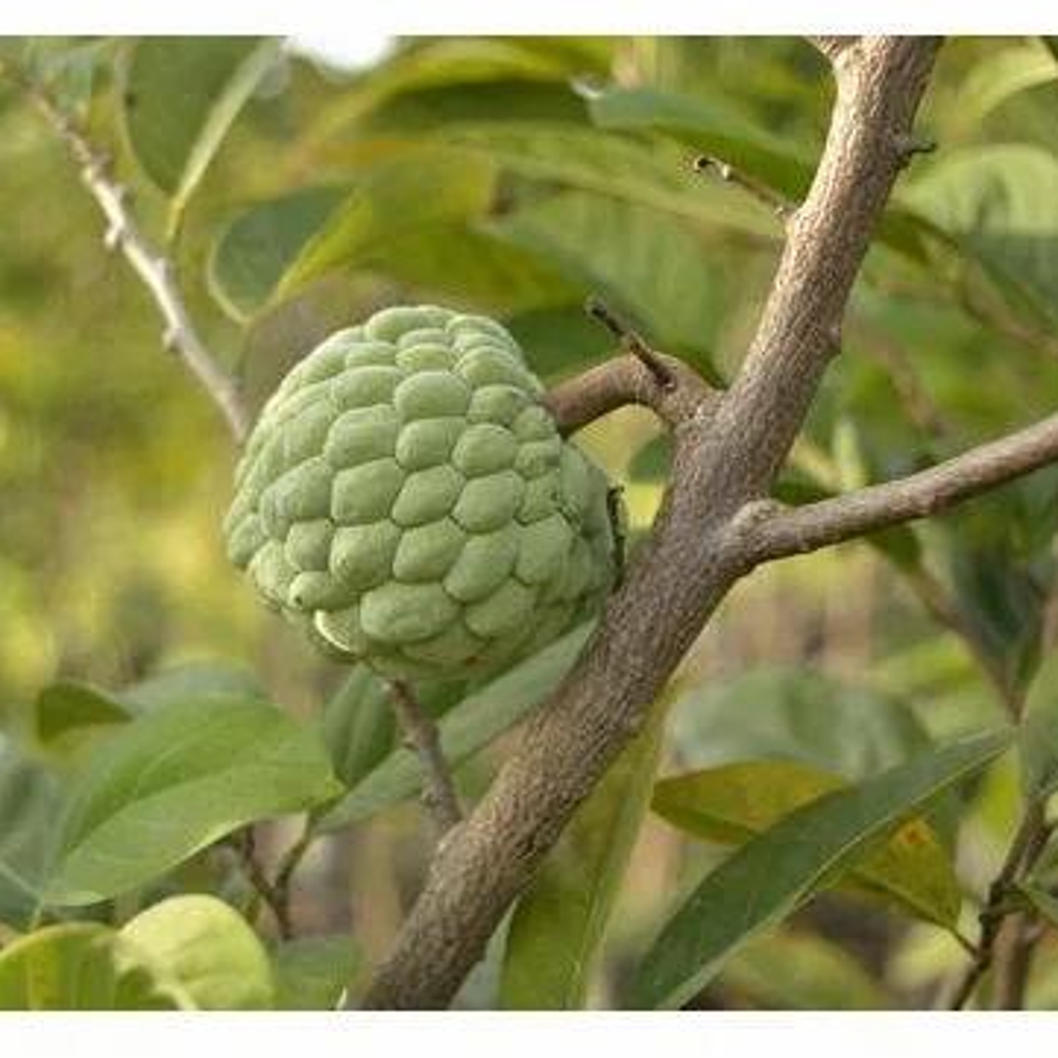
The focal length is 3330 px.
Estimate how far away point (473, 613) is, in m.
0.681
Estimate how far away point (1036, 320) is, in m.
0.922
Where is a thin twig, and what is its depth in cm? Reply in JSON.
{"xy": [145, 262], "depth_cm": 83.2}
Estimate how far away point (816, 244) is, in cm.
66.9
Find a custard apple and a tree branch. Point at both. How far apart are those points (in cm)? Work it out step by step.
Custard apple: at (420, 502), depth ≈ 67.8 cm
Tree branch: at (681, 540), depth ≈ 66.4 cm
Difference in the image plane ≈ 5.2 cm
Depth difference = 67.8 − 66.4 = 1.4 cm
Straight-line distance = √(difference in the image plane² + depth difference²) = √(5.2² + 1.4²) = 5.4 cm
